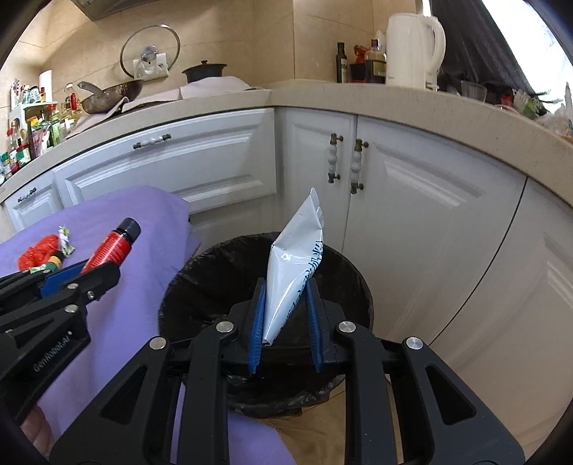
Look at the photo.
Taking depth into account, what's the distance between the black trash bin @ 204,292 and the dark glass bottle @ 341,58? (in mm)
930 mm.

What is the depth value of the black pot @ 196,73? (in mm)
684 mm.

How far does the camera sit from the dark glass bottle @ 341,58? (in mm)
668 mm.

